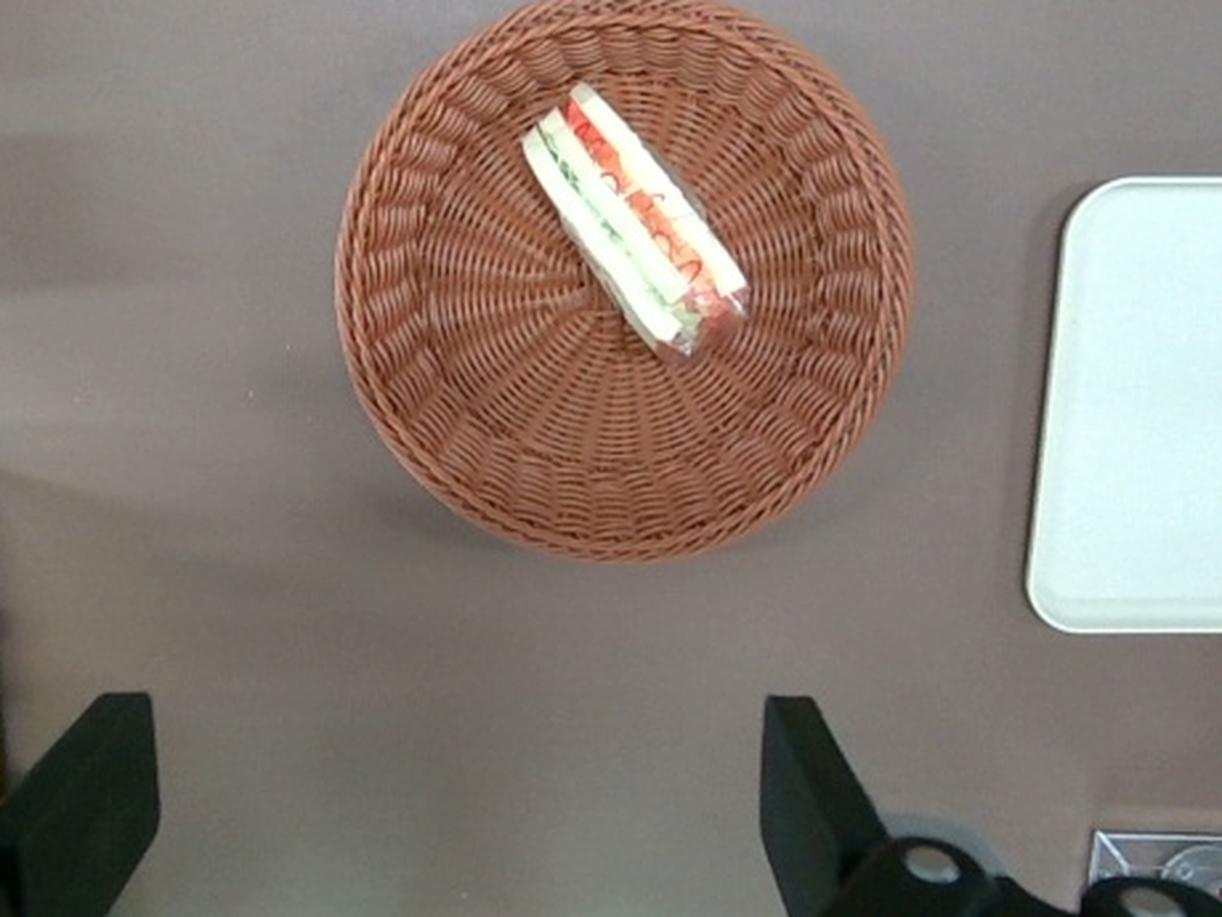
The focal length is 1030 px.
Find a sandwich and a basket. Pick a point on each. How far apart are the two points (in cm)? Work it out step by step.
Sandwich: pixel (638, 221), depth ≈ 47.6 cm
Basket: pixel (484, 370), depth ≈ 58.2 cm
Difference in the image plane ≈ 10.3 cm
Depth difference = 58.2 − 47.6 = 10.6 cm
Distance = √(difference in the image plane² + depth difference²) = √(10.3² + 10.6²) = 14.8 cm
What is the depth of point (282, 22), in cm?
55.4
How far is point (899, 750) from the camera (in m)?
0.638
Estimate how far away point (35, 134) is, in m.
0.571
